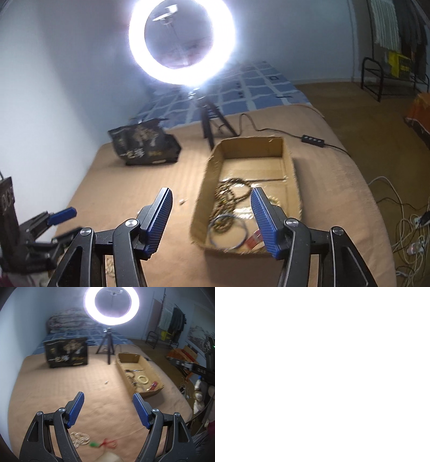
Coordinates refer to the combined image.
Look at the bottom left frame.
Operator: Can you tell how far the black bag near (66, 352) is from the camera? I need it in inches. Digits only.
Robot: 14.6
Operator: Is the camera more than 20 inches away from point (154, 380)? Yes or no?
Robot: no
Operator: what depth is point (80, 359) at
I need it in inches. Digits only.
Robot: 15.9
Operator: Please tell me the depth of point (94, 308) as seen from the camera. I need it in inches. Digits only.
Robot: 11.9
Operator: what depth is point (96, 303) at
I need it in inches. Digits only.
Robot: 11.3
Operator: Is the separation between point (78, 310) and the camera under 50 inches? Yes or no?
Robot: yes
